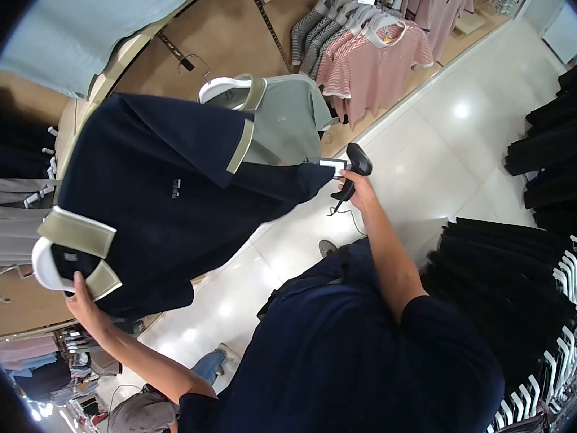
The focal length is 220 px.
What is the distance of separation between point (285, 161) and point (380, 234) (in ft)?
2.53

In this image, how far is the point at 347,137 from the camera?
1368 millimetres

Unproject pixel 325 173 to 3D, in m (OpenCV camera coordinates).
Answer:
(0.103, -0.118, 0.595)

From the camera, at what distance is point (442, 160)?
1312mm

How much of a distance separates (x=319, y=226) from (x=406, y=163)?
2.522 feet

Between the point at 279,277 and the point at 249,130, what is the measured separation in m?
1.70

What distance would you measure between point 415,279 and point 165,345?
2952mm

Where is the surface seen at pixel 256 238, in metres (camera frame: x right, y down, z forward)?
(-0.239, 0.166, 1.632)

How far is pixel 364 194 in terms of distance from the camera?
1.841ft

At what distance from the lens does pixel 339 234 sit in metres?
1.44

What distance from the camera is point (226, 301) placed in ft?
6.17

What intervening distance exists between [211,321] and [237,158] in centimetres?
206.1

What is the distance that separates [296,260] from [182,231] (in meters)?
1.32

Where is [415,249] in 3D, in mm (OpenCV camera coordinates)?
(880, 237, 1348)

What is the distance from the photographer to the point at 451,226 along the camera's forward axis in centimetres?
113.9

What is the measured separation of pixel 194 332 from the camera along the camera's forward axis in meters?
2.00

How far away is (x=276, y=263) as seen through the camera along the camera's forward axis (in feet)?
5.84

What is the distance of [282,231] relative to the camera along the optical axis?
1.60 meters
